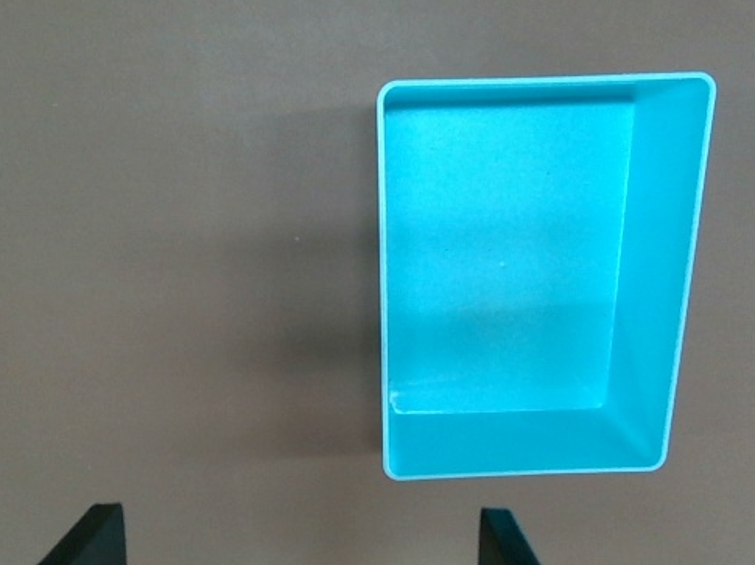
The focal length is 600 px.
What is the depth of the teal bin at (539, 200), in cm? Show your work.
Actual span ≈ 25.5 cm
Opposite edges: (380, 279), (690, 273)
Apparent span = √((690 − 380)² + (279 − 273)²) = 310 px
Distance from the camera = focal length × actual span / apparent span = 600 × 25.5 / 310 = 49.4 cm
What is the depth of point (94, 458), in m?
0.62
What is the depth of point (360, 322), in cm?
57.6
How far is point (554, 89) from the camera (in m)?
0.49
